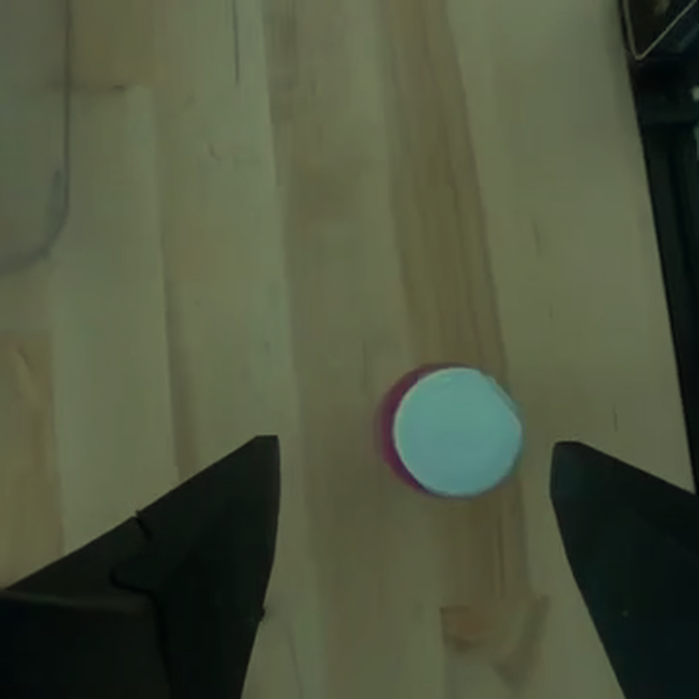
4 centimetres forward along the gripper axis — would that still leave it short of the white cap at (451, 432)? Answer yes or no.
no
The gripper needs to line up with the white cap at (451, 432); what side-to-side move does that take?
0.9 centimetres to the right
